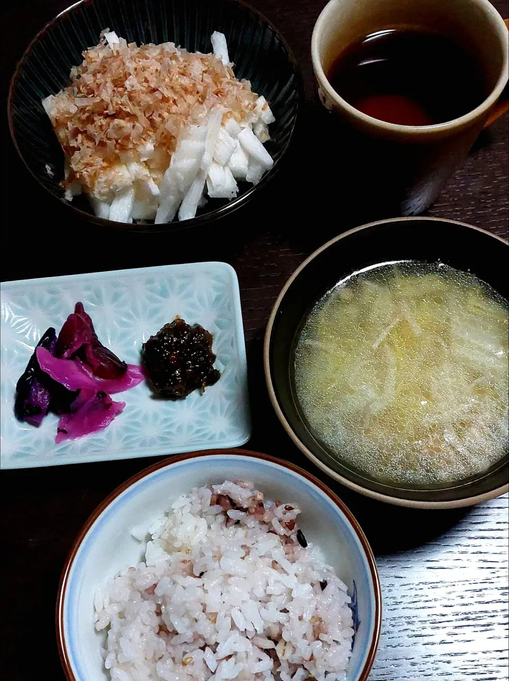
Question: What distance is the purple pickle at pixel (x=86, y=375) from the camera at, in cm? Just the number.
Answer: 38

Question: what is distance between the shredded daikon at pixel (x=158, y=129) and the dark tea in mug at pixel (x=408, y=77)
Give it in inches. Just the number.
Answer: 4

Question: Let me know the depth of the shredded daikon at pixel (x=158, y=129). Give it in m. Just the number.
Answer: 0.38

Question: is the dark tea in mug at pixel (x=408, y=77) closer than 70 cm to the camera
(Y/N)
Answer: Y

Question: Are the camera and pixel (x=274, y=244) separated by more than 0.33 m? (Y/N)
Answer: Y

